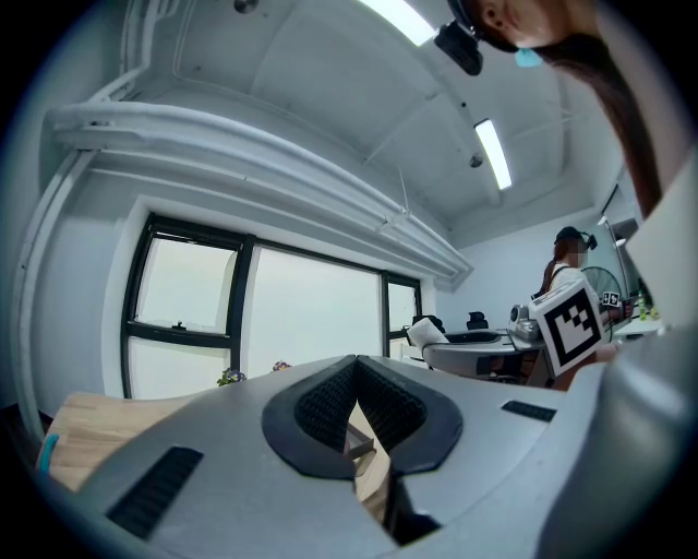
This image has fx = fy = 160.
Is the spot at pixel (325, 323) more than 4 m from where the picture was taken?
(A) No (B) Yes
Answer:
(A)
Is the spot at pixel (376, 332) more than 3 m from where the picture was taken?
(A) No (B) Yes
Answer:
(A)
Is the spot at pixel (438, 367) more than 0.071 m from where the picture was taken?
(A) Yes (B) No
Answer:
(A)
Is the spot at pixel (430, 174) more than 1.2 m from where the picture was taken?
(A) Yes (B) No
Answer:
(A)
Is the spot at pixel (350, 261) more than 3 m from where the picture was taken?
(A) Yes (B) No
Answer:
(B)
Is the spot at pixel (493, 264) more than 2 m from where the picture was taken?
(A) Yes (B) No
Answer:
(A)
